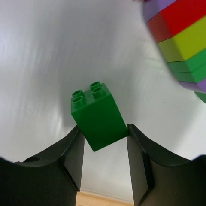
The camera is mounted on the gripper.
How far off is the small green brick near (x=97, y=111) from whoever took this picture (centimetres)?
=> About 12.1 cm from the camera.
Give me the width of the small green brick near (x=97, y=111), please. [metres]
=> Close to 0.031 m.
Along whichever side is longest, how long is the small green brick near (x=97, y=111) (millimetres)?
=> close to 46 mm
